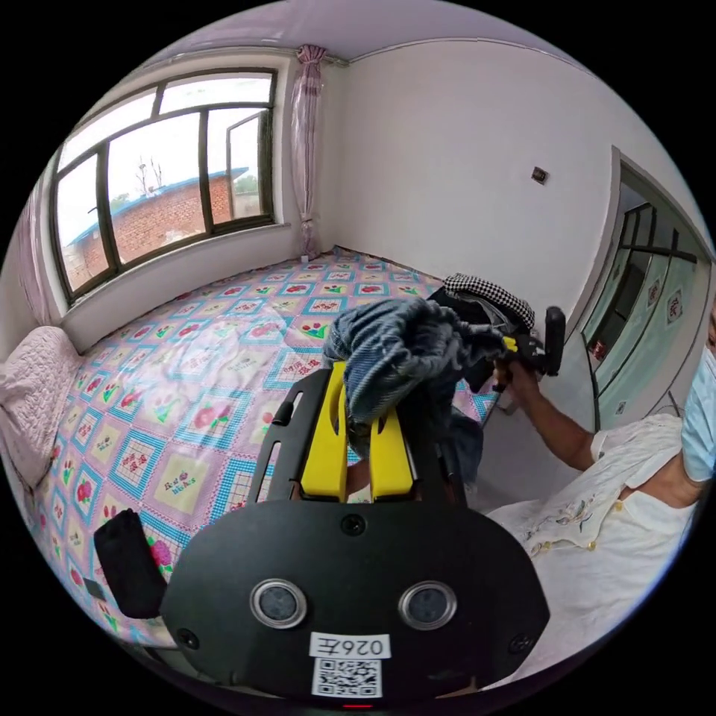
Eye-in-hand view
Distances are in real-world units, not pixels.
Measure how far pixel [338, 523] and pixel [417, 456] are from each other.
37mm.
Measure how far pixel [195, 360] and pixel [228, 385] are from each other.
297mm.
Measure how far pixel [280, 280] and pixel [212, 361] are from each other.
968mm.
Along the camera's depth axis, how much farther is pixel [258, 312] than pixel [212, 361]?
333mm.
